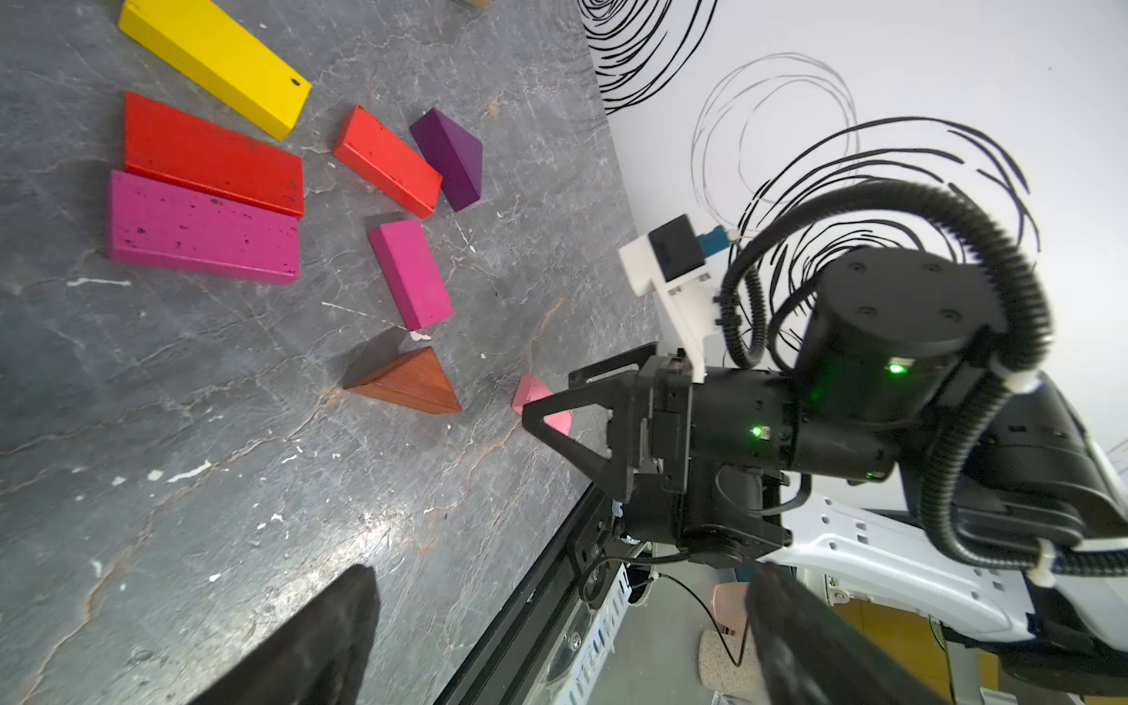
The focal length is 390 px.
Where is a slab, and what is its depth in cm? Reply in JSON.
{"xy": [182, 150], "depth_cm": 16.0}
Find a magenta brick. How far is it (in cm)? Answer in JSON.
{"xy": [174, 228], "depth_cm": 15.4}
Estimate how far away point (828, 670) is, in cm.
6.7
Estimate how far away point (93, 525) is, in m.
0.137
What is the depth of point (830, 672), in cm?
6.6
